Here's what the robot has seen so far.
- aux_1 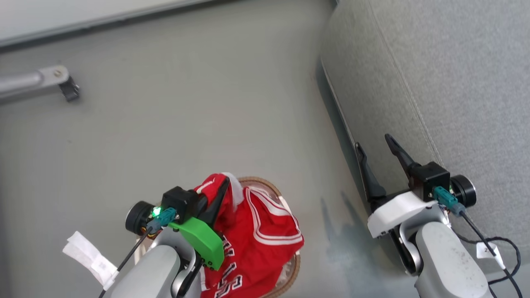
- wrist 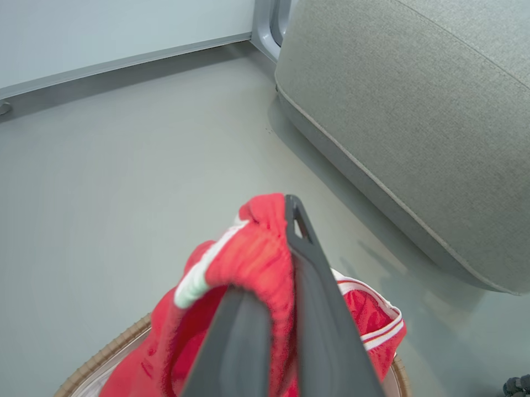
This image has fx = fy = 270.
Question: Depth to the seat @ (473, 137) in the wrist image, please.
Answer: 0.299 meters

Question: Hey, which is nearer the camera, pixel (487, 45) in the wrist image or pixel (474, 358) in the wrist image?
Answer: pixel (487, 45) in the wrist image

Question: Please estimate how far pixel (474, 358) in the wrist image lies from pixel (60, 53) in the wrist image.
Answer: 0.886 meters

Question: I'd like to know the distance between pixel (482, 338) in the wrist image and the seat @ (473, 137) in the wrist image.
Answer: 0.377 meters

